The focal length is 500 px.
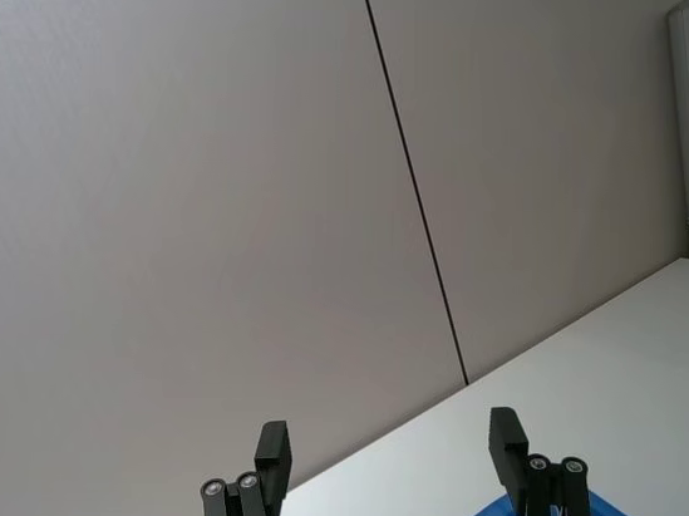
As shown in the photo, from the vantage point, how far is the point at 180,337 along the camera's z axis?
450mm

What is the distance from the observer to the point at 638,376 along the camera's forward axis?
0.513 m

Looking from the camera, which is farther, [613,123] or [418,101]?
[613,123]

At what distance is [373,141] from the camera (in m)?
0.503

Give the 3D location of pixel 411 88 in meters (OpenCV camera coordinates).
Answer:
(0.069, -0.175, 0.511)

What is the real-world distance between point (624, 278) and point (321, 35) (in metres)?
0.527

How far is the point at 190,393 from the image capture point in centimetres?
45.9

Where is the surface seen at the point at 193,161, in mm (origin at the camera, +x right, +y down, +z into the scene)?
(-131, -84, 437)

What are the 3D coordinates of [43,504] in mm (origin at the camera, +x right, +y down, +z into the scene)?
(-249, 204, 413)

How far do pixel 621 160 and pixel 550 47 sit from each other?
0.622 feet

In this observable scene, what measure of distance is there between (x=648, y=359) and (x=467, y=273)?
0.221 metres

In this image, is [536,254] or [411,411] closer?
[411,411]

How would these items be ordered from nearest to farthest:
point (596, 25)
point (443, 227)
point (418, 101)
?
point (418, 101), point (443, 227), point (596, 25)

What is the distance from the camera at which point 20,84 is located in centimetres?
38.0

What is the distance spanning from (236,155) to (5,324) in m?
0.229

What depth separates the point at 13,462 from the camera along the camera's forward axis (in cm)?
40.2

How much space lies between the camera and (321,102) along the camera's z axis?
47.6 centimetres

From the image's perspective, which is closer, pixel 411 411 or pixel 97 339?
pixel 97 339

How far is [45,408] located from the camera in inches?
16.19

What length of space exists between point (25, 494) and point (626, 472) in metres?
0.499

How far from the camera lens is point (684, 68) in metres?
0.628

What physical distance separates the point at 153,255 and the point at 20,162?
0.390ft

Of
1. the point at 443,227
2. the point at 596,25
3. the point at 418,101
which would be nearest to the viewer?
the point at 418,101
